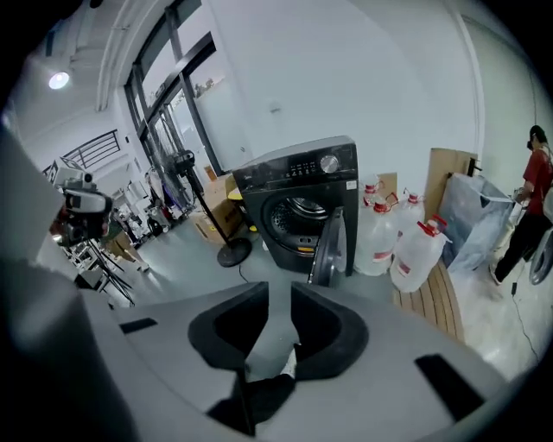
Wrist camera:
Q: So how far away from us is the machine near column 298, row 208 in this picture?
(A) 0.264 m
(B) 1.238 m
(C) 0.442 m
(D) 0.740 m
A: (D)
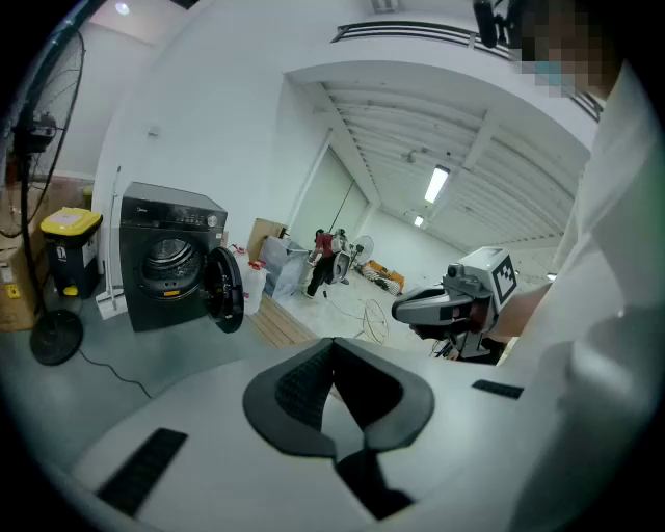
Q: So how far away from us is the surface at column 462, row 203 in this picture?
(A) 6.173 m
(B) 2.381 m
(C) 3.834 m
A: (B)
